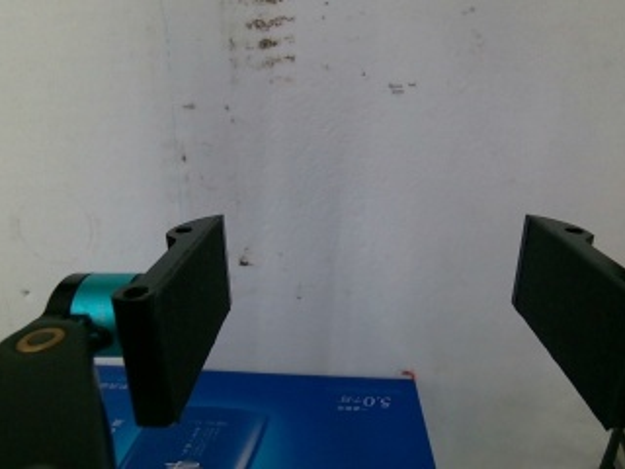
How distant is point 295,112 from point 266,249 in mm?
88

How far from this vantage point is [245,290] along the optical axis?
0.287 meters

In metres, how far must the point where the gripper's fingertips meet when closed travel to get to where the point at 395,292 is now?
0.171

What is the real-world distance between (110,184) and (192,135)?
64mm

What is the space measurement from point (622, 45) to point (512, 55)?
2.42 inches

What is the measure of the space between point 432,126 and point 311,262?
114mm

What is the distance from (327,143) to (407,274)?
3.86 inches

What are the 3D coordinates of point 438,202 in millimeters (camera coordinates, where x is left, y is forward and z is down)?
(-79, 261, -20)

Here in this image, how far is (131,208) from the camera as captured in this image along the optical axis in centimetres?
28.1

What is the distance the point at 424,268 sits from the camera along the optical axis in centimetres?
27.1

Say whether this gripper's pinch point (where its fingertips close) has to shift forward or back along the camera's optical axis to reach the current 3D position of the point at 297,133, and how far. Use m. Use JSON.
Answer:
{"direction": "forward", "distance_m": 0.148}

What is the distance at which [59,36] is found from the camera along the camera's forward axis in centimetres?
26.3

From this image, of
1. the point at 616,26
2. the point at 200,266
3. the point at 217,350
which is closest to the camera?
the point at 200,266

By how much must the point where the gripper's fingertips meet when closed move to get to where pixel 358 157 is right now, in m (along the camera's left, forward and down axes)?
(-0.013, 0.147, -0.055)

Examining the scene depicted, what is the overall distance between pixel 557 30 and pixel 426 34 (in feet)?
0.244

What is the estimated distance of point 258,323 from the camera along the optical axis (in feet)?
0.954

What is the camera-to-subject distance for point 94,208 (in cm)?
28.4

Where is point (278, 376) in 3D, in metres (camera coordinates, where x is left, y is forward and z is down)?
(0.023, 0.294, 0.098)

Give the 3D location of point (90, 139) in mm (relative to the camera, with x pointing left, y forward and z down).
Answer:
(139, 274, -60)

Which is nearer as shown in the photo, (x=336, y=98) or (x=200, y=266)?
(x=200, y=266)

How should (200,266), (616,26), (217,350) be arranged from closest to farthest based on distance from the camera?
1. (200,266)
2. (616,26)
3. (217,350)

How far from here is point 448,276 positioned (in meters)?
0.271

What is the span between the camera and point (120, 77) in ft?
0.866

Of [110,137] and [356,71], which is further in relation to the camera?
[110,137]

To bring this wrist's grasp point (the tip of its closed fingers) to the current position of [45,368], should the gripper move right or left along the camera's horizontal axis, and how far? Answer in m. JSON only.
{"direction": "left", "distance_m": 0.055}

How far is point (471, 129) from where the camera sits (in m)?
0.250
